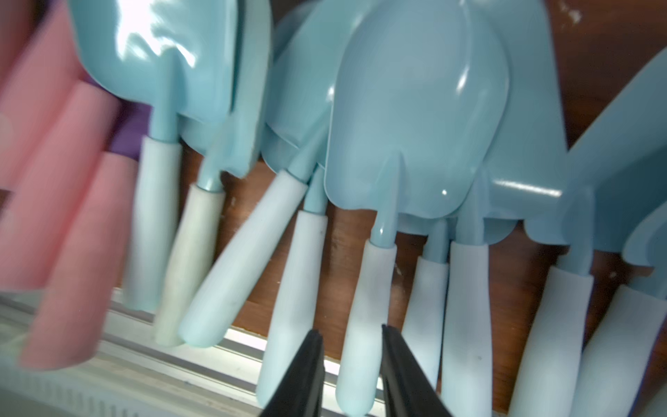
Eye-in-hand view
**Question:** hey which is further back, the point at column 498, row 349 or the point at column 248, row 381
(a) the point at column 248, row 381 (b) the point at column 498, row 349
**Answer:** (a)

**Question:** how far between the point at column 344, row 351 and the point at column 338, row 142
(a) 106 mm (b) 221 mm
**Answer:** (a)

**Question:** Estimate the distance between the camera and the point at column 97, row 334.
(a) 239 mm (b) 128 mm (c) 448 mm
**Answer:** (b)

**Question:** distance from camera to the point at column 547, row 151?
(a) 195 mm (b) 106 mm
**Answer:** (b)

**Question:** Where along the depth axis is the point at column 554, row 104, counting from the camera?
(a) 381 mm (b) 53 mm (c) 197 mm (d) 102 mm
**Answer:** (d)

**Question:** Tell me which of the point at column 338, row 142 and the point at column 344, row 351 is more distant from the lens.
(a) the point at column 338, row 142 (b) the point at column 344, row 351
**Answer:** (b)

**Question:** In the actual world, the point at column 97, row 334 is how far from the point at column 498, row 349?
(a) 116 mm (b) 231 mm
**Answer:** (b)

